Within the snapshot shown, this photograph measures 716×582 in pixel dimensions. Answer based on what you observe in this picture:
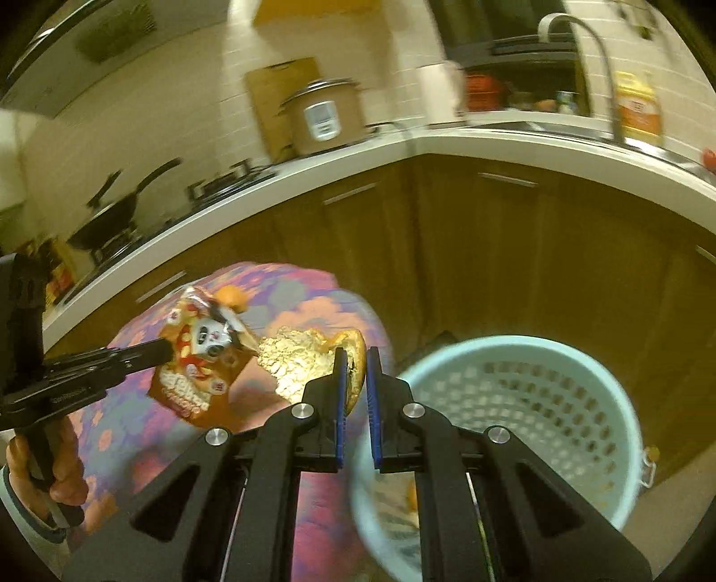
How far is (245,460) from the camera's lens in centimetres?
6.1

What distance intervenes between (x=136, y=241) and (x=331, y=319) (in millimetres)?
620

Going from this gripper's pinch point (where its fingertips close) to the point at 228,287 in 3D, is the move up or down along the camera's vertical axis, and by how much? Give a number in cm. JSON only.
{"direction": "up", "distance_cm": 4.2}

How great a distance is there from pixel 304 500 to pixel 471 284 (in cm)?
76.1

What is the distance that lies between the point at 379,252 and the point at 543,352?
56.0cm

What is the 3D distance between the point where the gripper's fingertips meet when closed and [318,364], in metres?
0.026

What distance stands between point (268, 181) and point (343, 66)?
34.15 inches

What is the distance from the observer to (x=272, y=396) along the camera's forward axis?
220 millimetres

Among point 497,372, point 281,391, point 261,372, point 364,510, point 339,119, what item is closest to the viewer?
point 281,391

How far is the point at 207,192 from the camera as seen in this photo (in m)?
0.719

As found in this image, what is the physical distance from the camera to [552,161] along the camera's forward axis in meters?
0.368

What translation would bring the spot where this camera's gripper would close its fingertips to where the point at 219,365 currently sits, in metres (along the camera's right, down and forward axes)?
(-0.102, 0.017, 0.050)

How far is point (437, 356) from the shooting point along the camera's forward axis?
27.5 centimetres

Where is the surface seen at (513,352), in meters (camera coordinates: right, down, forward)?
(0.172, 0.067, 0.264)

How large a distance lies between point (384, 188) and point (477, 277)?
364 millimetres

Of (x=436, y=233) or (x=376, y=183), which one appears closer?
(x=376, y=183)

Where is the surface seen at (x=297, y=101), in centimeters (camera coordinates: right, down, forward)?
(-18.8, -59.4, 70.0)

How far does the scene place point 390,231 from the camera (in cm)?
74.4

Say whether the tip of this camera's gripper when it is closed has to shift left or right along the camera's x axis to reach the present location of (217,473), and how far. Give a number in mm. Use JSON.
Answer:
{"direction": "left", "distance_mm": 35}

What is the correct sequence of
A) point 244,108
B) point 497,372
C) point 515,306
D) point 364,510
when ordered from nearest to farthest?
point 364,510, point 497,372, point 515,306, point 244,108

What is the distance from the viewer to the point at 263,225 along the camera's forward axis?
1.906ft

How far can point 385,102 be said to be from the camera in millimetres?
1109

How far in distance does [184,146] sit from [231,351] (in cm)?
107.1

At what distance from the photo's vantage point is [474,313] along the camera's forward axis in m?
0.833

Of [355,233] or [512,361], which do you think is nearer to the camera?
[512,361]

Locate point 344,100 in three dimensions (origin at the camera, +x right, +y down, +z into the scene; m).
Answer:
(-0.043, -0.595, 0.708)
